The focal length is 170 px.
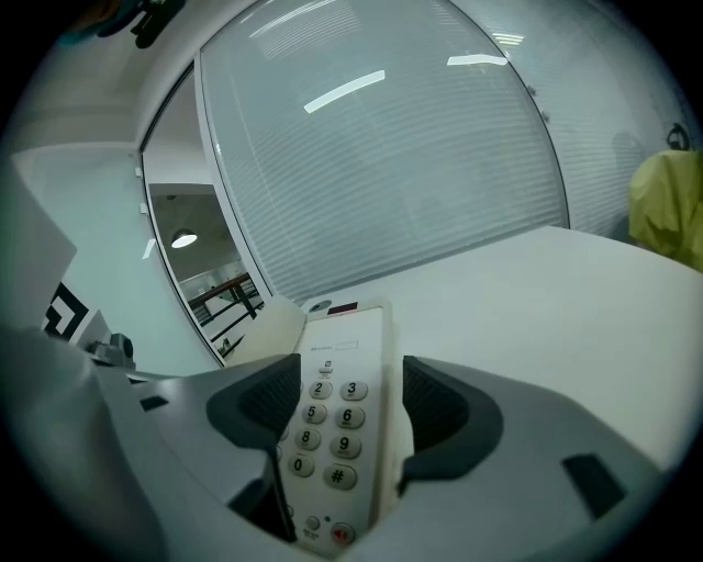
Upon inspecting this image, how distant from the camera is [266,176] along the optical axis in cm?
44.5

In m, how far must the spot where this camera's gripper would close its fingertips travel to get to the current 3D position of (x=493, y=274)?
0.314

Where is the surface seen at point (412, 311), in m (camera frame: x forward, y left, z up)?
(0.274, -0.103, -0.058)

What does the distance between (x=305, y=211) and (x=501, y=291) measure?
50.2 centimetres

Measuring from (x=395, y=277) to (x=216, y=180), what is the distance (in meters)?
0.711

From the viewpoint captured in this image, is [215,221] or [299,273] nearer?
[299,273]

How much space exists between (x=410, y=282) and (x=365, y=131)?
1.341ft

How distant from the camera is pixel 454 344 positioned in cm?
17.7

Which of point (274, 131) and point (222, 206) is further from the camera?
point (222, 206)

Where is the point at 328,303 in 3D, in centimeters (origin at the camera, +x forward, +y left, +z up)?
(43.1, 6.3, -6.8)

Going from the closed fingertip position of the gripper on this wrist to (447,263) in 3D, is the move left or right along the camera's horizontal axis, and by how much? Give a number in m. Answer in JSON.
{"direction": "right", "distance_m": 0.238}

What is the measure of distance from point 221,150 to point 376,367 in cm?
82.0

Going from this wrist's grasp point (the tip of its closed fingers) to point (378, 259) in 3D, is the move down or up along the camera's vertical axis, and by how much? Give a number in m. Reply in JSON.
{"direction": "up", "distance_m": 0.105}

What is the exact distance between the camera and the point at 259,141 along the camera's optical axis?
405mm

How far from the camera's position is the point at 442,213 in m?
0.386

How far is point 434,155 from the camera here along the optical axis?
1.105 feet

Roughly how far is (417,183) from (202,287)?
5688 mm

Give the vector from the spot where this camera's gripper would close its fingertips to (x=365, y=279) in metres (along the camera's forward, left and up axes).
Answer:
(0.385, -0.044, 0.048)

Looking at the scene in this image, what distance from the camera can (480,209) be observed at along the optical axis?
0.355 meters

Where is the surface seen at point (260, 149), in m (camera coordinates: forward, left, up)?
(0.415, 0.297, 0.414)

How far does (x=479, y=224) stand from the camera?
369 mm

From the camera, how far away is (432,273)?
36.3 cm

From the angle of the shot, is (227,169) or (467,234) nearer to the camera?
(467,234)

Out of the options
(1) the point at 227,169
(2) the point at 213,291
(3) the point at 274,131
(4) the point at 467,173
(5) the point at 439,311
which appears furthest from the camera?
(2) the point at 213,291

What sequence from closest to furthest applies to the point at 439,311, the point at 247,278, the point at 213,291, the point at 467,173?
the point at 439,311 → the point at 467,173 → the point at 213,291 → the point at 247,278

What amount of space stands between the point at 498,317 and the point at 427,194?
0.335m

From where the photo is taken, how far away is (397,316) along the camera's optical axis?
27.7 centimetres
